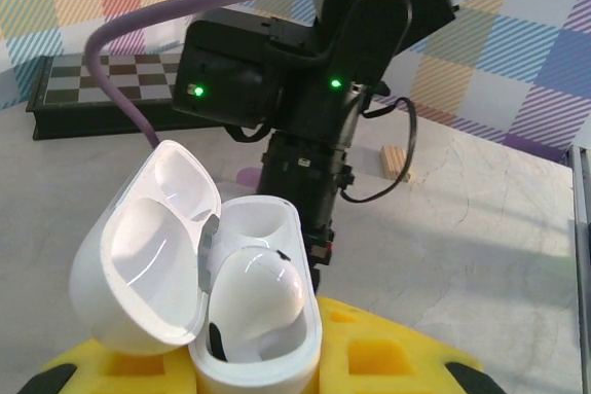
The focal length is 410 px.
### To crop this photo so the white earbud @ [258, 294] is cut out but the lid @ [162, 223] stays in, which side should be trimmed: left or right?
right

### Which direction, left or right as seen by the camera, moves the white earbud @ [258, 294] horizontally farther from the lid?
right

